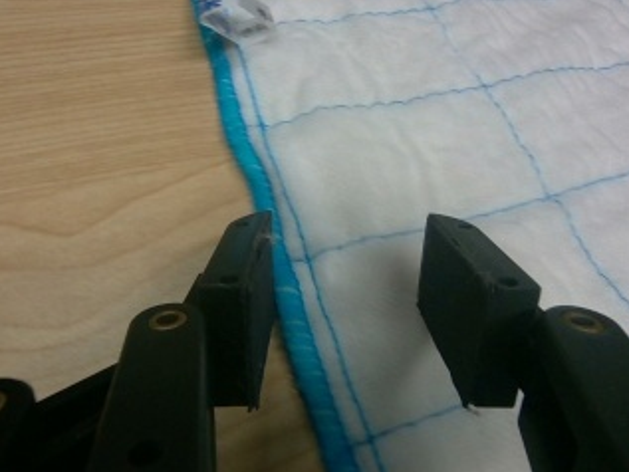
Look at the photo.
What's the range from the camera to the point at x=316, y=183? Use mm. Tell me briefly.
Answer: The point at x=316, y=183 appears at a camera distance of 126 mm.
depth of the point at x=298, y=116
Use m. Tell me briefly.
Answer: The range from the camera to the point at x=298, y=116 is 0.138 m.
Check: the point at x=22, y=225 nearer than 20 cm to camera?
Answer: Yep.
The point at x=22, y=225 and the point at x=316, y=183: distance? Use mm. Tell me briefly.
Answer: The distance from the point at x=22, y=225 to the point at x=316, y=183 is 79 mm.
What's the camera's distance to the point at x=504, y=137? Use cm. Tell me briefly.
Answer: Looking through the camera, the point at x=504, y=137 is about 14.3 cm away.
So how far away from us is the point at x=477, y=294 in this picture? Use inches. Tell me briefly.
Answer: The distance from the camera to the point at x=477, y=294 is 2.9 in.
